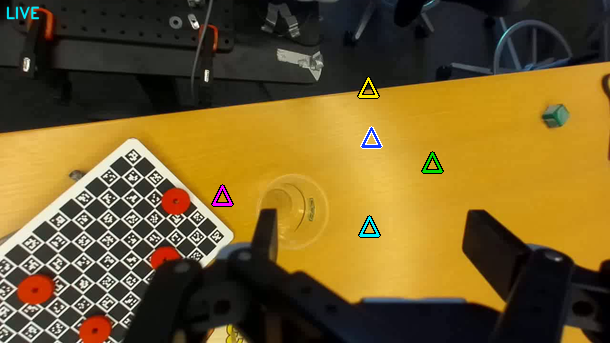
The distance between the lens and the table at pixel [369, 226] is fifty-nine centimetres.
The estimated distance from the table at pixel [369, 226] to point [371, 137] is fifteen centimetres.
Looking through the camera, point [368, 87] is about one hundred fifty-five centimetres away.
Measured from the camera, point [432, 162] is sixty-two centimetres away.
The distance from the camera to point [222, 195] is fifty-two centimetres.
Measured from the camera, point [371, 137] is fifty-nine centimetres away.
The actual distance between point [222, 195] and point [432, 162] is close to thirty-seven centimetres.
